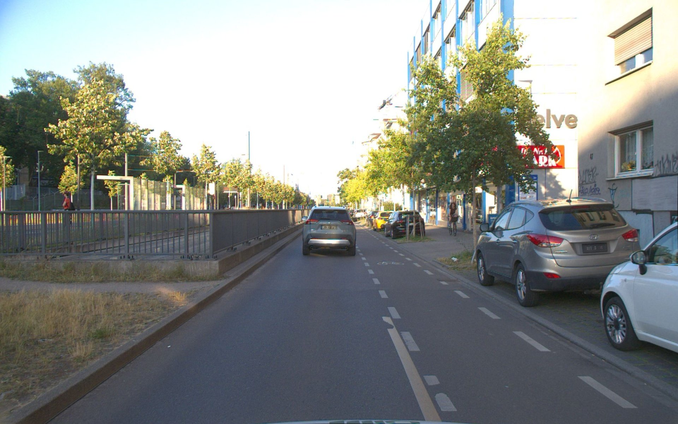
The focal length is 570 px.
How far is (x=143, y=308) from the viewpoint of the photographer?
8445mm

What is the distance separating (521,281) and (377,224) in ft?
106

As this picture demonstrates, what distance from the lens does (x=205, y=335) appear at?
7.25 meters

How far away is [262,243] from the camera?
1910cm

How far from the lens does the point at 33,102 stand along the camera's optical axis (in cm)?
7897

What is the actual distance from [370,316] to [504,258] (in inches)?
123

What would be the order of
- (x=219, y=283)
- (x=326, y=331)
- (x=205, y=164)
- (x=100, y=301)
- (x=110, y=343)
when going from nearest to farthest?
(x=110, y=343) < (x=326, y=331) < (x=100, y=301) < (x=219, y=283) < (x=205, y=164)

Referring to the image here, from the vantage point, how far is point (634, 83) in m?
15.5

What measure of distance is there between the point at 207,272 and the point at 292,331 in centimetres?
489

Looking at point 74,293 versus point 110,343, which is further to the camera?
point 74,293

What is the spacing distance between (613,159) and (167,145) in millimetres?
23241

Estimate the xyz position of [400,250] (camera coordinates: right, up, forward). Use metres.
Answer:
(2.29, -1.63, 23.46)

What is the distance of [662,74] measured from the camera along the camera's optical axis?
46.5 feet

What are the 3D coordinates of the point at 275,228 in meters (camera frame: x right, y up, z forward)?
(-3.02, -0.85, 24.98)

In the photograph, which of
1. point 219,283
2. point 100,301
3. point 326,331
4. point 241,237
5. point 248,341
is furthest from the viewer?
point 241,237

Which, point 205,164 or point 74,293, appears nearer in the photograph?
point 74,293

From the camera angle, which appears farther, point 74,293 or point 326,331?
point 74,293

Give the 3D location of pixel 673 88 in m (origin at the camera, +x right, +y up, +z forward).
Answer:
(7.91, 2.76, 13.70)

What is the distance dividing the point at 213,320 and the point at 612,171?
44.2 ft

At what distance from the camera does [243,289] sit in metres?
11.5

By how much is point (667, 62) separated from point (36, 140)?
3282 inches

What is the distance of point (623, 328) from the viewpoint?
6.37 m

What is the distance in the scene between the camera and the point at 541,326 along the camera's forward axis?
26.1ft
